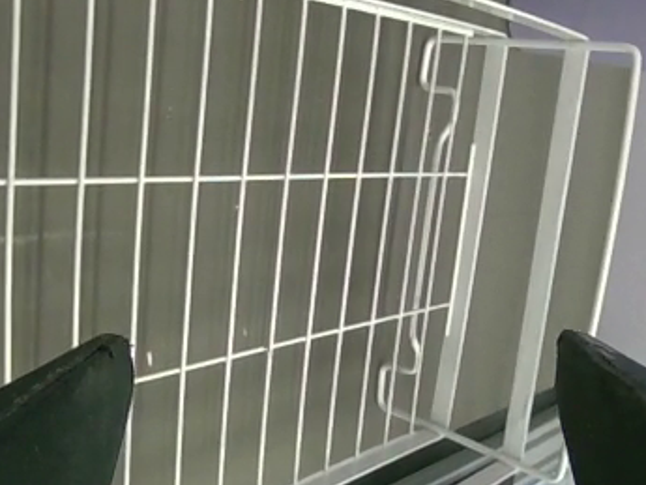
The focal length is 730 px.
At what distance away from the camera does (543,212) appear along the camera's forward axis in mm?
426

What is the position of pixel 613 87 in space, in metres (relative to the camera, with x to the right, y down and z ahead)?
(0.276, -0.148, 0.692)

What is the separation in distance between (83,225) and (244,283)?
0.333 ft

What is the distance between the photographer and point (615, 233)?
74.4 centimetres

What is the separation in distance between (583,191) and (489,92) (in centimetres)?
28.9

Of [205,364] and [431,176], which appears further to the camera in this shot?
[431,176]

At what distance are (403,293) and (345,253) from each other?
0.068 metres

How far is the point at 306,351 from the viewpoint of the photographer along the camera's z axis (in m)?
0.436

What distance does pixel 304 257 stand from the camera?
423 millimetres

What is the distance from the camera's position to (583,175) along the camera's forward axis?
2.244 ft

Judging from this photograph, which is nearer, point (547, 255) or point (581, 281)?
point (547, 255)

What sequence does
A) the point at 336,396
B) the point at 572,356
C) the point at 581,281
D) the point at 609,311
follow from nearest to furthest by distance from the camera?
the point at 572,356 < the point at 336,396 < the point at 581,281 < the point at 609,311

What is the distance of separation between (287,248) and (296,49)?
0.108 meters

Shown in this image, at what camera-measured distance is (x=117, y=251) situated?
1.100 feet

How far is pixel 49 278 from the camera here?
1.031 feet

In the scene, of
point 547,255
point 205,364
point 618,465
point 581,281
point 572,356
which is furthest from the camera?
point 581,281

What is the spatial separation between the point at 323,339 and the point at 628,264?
1.564 ft

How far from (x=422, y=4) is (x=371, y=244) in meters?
0.154

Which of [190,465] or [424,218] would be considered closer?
[190,465]

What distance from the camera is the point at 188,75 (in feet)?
1.130

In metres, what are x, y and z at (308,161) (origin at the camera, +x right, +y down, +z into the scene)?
(-0.008, -0.045, 0.413)

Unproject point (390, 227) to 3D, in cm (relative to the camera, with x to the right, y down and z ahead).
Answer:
(4.4, -0.9, 47.2)

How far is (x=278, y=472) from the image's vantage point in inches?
17.64
